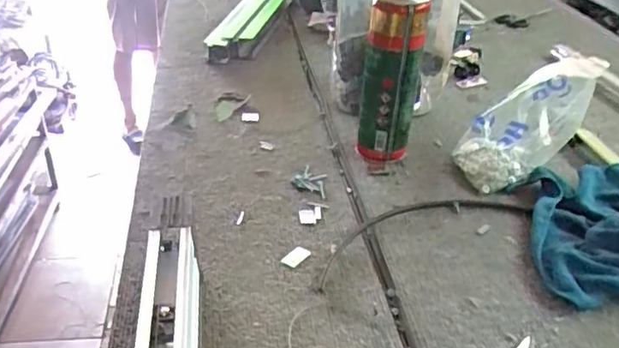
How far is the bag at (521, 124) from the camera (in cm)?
70.0
